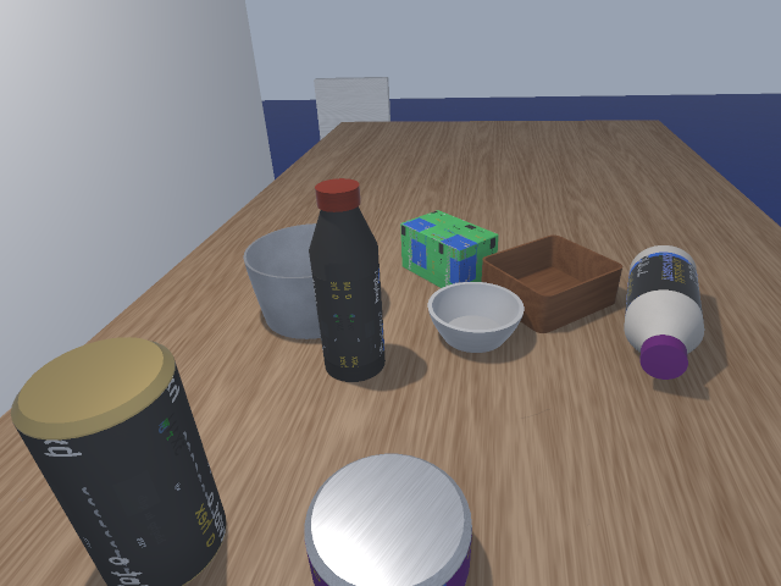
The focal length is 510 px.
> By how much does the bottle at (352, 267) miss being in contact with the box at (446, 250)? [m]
0.109 meters
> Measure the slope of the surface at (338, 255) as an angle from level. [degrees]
68°
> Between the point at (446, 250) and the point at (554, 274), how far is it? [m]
0.124 meters
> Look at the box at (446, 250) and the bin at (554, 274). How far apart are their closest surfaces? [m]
0.006 meters
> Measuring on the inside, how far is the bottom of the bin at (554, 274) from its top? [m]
0.036 meters
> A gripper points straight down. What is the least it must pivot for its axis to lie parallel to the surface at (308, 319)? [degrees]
8°
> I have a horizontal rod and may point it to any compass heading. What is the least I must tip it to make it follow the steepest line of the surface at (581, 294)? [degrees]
90°
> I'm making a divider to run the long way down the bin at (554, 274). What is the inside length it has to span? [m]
0.094 meters
